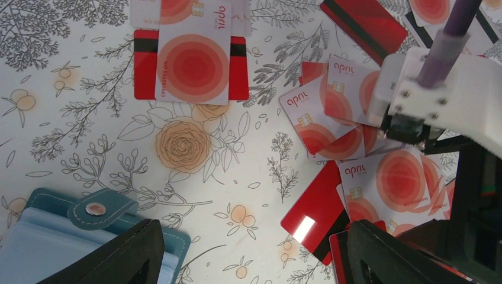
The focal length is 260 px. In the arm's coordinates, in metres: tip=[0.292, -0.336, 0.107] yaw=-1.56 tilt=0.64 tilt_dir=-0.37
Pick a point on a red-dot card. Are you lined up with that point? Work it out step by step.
Red-dot card: at (194, 31)
Where the gripper would land if lowered straight down: (222, 207)
Error right in the picture ≈ -0.024 m
Error up in the picture ≈ 0.134 m
Picture right, in the arm's axes = (cos(yaw), sin(yaw)) = (cos(-1.56), sin(-1.56)) = (0.011, -1.000)
Picture up, in the arm's axes = (-sin(yaw), cos(yaw)) = (1.000, 0.011)
Move = error right × picture right + error up × picture up = -0.024 × (0.011, -1.000) + 0.134 × (1.000, 0.011) = (0.134, 0.025) m
Goal = tip + move = (0.292, -0.336) + (0.134, 0.025) = (0.426, -0.311) m
Distance to move = √(0.134² + 0.025²) = 0.136 m
Lined up (within 0.02 m)? 0.136 ≥ 0.02, so no
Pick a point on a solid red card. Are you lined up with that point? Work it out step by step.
Solid red card: at (360, 16)
Where the gripper would land if lowered straight down: (222, 207)
Error right in the picture ≈ 0.130 m
Error up in the picture ≈ 0.174 m
Picture right, in the arm's axes = (cos(yaw), sin(yaw)) = (cos(-1.56), sin(-1.56)) = (0.011, -1.000)
Picture up, in the arm's axes = (-sin(yaw), cos(yaw)) = (1.000, 0.011)
Move = error right × picture right + error up × picture up = 0.130 × (0.011, -1.000) + 0.174 × (1.000, 0.011) = (0.175, -0.128) m
Goal = tip + move = (0.292, -0.336) + (0.175, -0.128) = (0.467, -0.464) m
Distance to move = √(0.175² + (-0.128)²) = 0.217 m
Lined up (within 0.02 m)? 0.217 ≥ 0.02, so no
